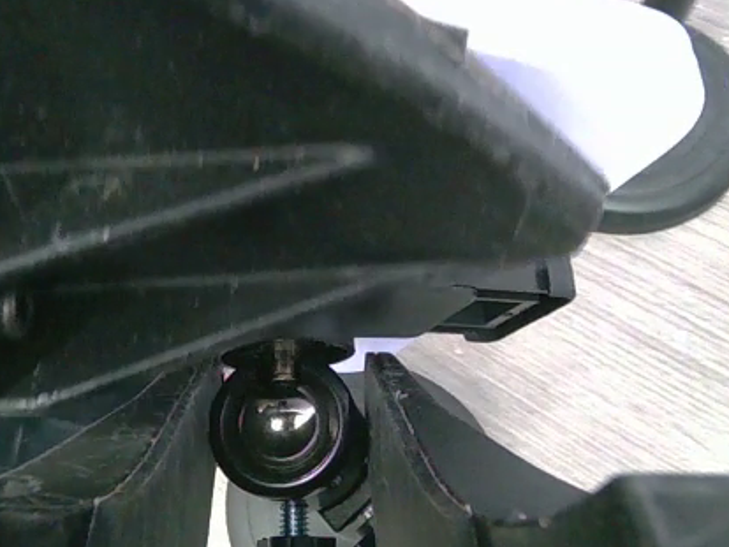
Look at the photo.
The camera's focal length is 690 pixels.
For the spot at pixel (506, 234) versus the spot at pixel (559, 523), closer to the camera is the spot at pixel (559, 523).
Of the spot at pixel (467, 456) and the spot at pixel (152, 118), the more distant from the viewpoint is the spot at pixel (467, 456).
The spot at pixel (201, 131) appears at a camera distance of 6cm.
